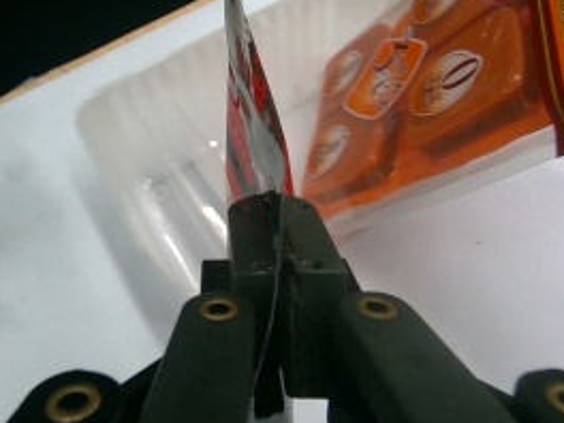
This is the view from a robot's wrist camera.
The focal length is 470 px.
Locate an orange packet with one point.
(x=460, y=80)
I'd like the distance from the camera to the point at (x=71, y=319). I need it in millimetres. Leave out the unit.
299
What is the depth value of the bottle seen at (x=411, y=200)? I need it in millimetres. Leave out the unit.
Not in view
